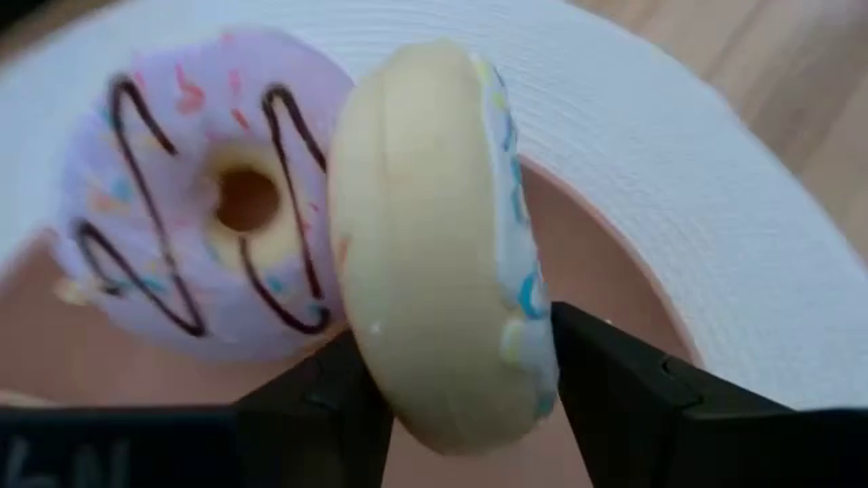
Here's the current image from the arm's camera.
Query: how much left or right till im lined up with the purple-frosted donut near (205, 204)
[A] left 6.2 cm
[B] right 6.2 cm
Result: [A] left 6.2 cm
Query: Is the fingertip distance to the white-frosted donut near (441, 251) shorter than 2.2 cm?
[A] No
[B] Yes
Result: [A] No
